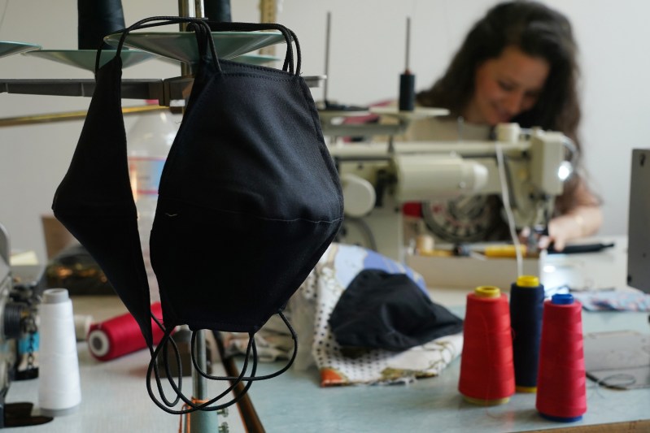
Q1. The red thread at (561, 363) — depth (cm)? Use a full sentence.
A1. The range from the camera to the red thread at (561, 363) is 150.8 centimeters.

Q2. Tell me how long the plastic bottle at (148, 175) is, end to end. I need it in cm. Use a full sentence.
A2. In real life, the plastic bottle at (148, 175) is about 31.1 centimeters long.

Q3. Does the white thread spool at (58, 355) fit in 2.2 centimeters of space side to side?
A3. no

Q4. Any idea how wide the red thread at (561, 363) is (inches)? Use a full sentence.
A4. The width of the red thread at (561, 363) is 2.2 inches.

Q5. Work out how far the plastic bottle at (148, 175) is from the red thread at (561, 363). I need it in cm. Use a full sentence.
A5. The distance of the plastic bottle at (148, 175) from the red thread at (561, 363) is about 71.7 centimeters.

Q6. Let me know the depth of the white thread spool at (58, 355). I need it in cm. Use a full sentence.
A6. Looking through the camera, the white thread spool at (58, 355) is about 152.1 centimeters away.

